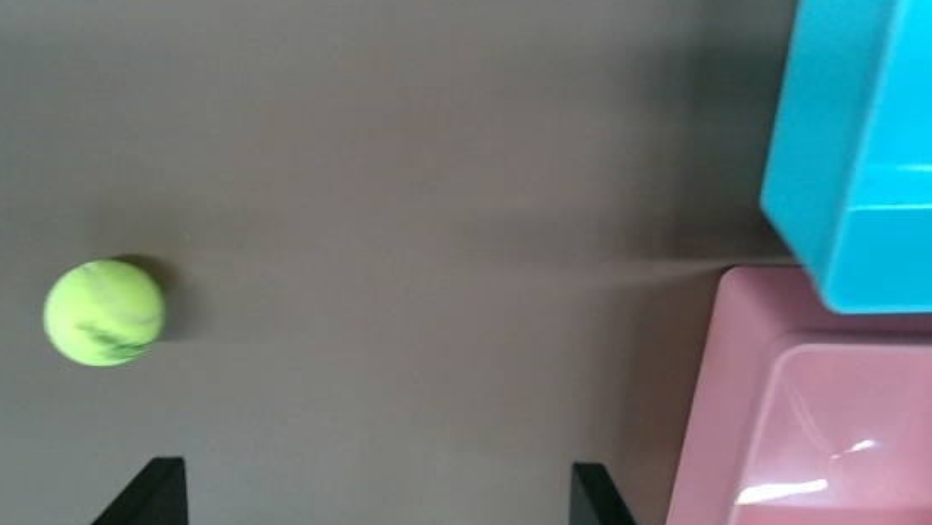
> If a perception system reported the tennis ball's side relative to the gripper in the camera view with left and right swapped by a bug, which side would it report, right or left?
right
> Suppose another picture is butted against this photo's left edge. Is the blue bin at pixel column 902, row 141 nearer that shared border than the opposite edge?
no
